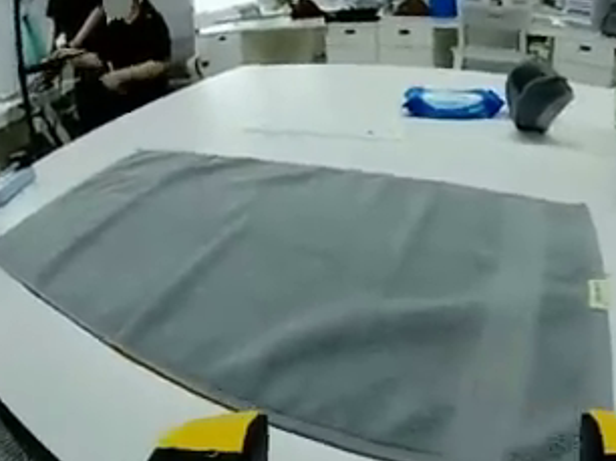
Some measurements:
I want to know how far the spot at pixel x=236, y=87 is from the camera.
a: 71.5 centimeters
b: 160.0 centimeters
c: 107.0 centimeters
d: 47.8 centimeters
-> c
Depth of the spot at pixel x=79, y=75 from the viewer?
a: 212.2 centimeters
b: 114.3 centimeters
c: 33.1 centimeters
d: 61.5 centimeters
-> a
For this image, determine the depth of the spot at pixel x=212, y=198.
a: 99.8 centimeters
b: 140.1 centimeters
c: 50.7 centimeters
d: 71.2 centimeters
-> c
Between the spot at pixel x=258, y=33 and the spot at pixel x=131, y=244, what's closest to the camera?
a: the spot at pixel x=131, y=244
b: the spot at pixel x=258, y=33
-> a
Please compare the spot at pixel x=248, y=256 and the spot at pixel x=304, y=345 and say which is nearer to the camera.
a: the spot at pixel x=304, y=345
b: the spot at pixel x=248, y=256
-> a
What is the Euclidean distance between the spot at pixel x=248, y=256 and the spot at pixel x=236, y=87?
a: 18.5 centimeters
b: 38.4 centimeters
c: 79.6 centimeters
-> c
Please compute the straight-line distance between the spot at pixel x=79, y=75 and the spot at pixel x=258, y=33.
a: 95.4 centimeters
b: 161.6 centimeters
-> b
